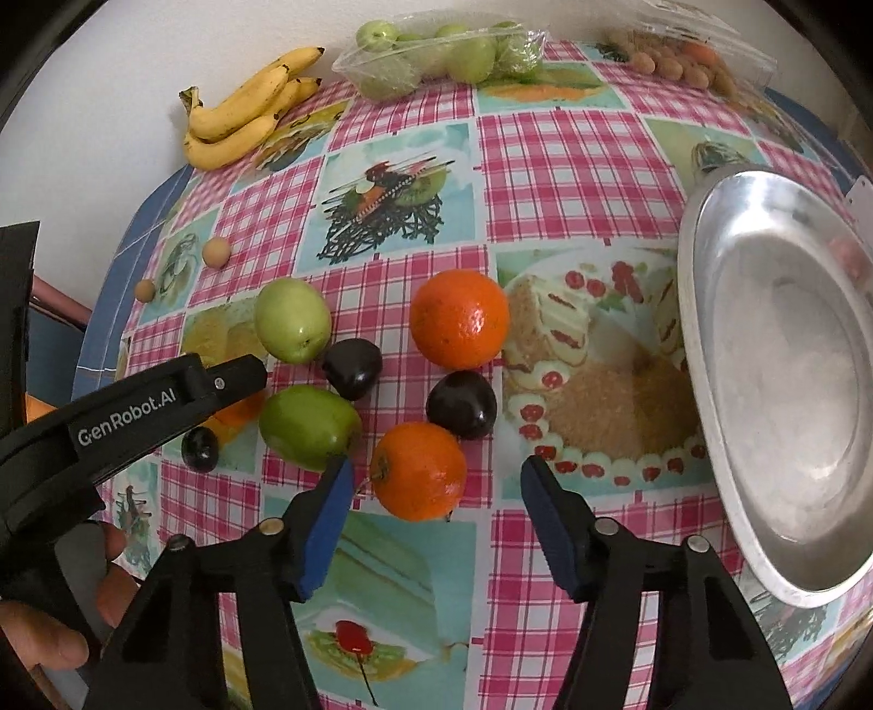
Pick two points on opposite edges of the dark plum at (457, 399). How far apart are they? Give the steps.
Actual size ≈ 2.7 cm
Edge pixels: (435, 386), (495, 421)
Apparent size = sqrt((495 - 435)^2 + (421 - 386)^2) = 69 px
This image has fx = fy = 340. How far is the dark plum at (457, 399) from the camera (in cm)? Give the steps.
Distance from the camera = focal length * actual size / apparent size = 340 * 2.7 / 69 = 13.3 cm
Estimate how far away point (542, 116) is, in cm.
17.5
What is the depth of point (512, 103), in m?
0.18
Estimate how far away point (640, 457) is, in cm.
11.5
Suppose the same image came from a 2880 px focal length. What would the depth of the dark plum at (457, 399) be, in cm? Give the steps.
Distance from the camera = focal length * actual size / apparent size = 2880 * 2.7 / 69 = 112.7 cm
